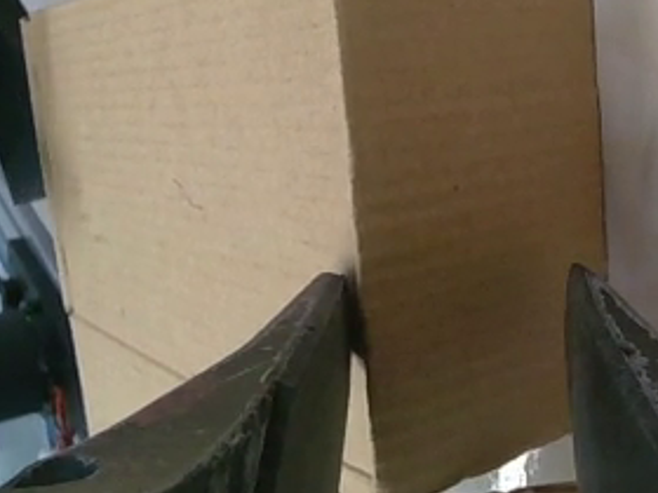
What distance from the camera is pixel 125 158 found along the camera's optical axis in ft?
0.752

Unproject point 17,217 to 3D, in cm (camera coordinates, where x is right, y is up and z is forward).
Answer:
(-19.9, 2.1, 64.0)

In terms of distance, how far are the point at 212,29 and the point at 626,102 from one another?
76 mm

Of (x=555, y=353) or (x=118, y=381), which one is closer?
(x=555, y=353)

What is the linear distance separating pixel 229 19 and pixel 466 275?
6.2 cm

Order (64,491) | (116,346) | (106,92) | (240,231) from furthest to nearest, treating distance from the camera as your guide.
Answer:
(116,346) → (106,92) → (240,231) → (64,491)

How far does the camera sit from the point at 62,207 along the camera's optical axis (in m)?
0.297

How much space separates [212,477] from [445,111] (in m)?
0.081

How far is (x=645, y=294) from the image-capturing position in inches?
6.23

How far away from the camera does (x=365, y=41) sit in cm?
13.4

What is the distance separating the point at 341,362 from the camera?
0.407 feet

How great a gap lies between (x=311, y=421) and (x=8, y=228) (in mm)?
606

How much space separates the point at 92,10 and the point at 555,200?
0.133 metres

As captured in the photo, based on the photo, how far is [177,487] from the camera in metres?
0.071

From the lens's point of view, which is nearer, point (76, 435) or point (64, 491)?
point (64, 491)

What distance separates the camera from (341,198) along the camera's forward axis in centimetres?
14.0

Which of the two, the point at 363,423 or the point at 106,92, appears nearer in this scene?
the point at 363,423

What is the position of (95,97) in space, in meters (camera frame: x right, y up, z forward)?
(-0.058, 0.038, 0.244)

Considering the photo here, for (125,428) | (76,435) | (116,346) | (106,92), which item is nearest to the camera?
(125,428)

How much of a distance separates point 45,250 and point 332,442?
502mm

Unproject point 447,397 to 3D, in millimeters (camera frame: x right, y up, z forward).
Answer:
(19, -24, 150)

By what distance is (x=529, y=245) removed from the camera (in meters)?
0.154

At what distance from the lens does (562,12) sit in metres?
0.152
